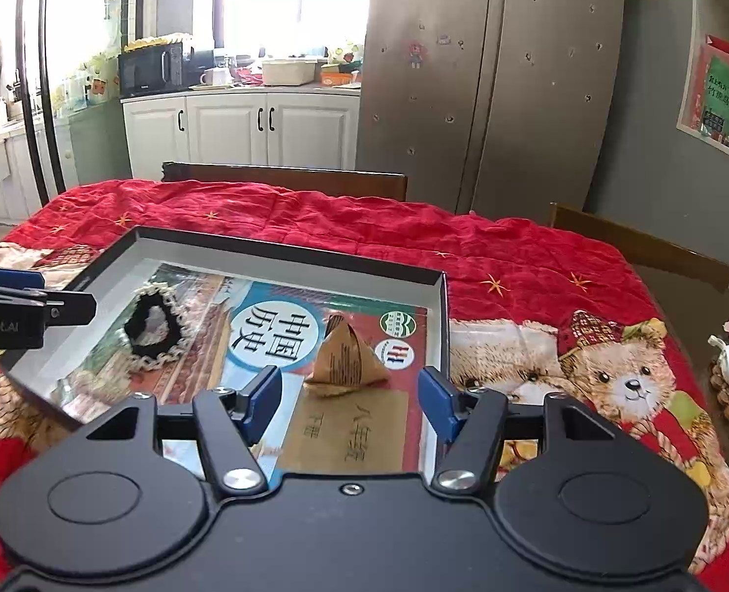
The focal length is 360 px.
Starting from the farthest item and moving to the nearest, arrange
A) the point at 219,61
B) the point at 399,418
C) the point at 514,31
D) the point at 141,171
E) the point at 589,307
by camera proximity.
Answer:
1. the point at 141,171
2. the point at 219,61
3. the point at 514,31
4. the point at 589,307
5. the point at 399,418

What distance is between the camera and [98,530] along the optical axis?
3.5cm

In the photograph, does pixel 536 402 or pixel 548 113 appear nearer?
pixel 536 402

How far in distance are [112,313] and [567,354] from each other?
0.404 meters

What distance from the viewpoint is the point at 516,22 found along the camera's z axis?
870mm

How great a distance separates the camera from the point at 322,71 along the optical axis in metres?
1.533

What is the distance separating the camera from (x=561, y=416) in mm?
76

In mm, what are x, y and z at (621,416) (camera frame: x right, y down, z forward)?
(208, 99, 231)

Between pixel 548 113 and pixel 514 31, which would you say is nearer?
pixel 514 31

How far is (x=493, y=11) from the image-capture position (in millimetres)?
862

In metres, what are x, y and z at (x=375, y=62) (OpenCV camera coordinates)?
(0.044, -0.763, 1.030)

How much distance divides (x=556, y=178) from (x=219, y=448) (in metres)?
1.404

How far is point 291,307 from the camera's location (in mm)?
302

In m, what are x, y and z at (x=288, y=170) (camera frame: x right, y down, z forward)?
(-0.131, -0.218, 0.600)

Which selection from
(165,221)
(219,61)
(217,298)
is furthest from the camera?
(219,61)

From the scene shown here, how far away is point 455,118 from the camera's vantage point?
3.641ft

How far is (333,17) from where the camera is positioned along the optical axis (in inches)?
60.62

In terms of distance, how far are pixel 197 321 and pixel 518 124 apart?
120.9cm

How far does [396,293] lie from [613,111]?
1.370 metres

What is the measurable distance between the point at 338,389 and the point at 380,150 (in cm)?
114.4

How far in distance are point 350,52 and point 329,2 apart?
42.9cm

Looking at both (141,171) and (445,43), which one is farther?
(141,171)

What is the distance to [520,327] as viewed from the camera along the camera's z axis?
310 millimetres
